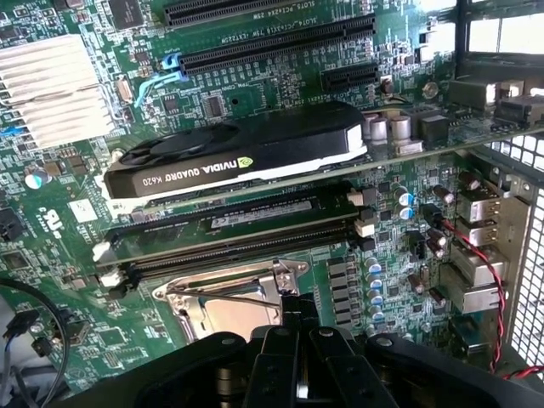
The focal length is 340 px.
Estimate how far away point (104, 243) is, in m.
0.18
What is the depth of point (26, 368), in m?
0.27
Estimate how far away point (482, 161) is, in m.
0.19
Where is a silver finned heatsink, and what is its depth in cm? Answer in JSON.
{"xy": [52, 93], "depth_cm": 15.2}
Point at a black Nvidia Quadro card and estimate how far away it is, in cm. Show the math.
Pixel: (290, 142)
Edges: (104, 175), (360, 129)
Apparent size = sqrt((360 - 104)^2 + (175 - 129)^2) = 260 px
Physical size: about 8.7 cm
Depth = focal length * physical size / apparent size = 340 * 8.7 / 260 = 11.4 cm
